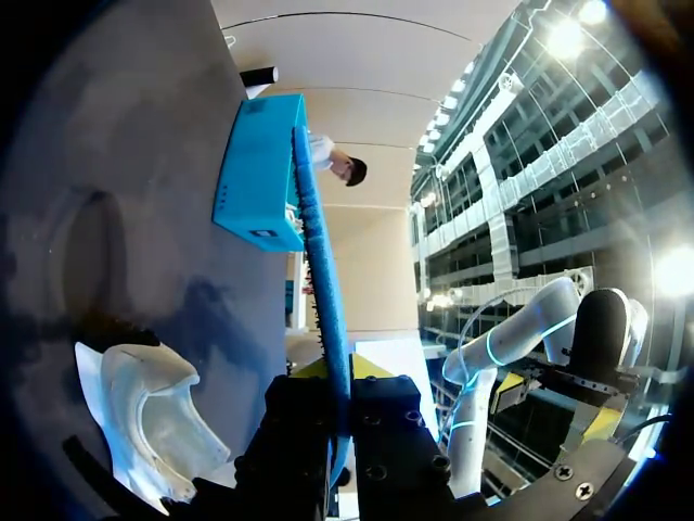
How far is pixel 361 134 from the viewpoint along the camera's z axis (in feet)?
6.870

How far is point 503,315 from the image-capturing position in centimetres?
459.8

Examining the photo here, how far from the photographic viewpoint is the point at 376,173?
252.5 centimetres

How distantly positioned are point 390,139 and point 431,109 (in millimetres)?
612

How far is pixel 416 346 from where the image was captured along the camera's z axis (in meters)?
2.122

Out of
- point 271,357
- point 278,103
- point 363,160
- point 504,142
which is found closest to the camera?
point 278,103

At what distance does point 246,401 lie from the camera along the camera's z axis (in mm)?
476

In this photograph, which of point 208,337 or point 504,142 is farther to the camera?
point 504,142

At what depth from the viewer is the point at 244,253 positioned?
0.524 m

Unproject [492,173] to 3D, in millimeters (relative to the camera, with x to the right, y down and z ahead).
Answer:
(3454, -2159, 4233)

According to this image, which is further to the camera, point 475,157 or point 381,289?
point 475,157

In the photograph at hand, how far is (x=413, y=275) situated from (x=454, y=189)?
4.999 m

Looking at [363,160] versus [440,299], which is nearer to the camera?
[363,160]

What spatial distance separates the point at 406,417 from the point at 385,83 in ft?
6.686

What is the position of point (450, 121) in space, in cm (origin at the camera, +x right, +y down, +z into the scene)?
(296.7, -406.0, 501.3)

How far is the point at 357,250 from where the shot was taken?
2678mm

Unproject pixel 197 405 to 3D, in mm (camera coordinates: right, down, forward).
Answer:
(-241, 229, 266)

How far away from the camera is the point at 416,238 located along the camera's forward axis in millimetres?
7164

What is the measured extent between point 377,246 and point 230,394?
8.043 feet

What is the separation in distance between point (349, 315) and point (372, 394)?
2.391 meters

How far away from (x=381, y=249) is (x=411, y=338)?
42.81 inches

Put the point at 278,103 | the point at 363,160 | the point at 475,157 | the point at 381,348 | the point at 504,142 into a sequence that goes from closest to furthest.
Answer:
the point at 278,103 < the point at 381,348 < the point at 363,160 < the point at 504,142 < the point at 475,157

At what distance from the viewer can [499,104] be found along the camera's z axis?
3429 millimetres
